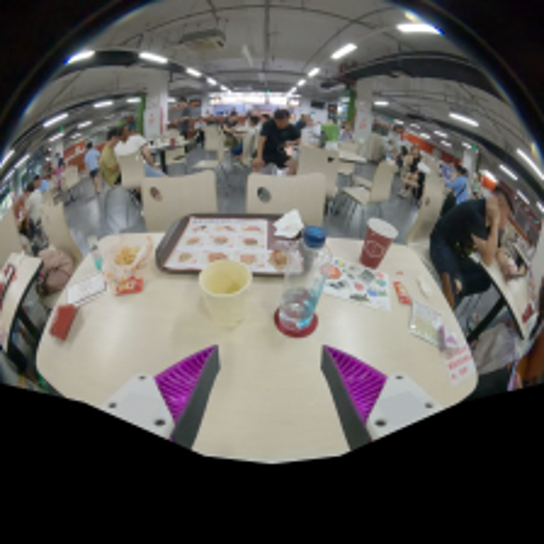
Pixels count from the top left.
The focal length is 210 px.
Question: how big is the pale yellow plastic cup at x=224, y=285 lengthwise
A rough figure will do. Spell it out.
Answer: one hundred eighteen millimetres

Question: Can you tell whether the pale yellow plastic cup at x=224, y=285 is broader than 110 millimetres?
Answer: no

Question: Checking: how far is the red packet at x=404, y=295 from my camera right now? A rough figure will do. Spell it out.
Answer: four hundred ninety-six millimetres

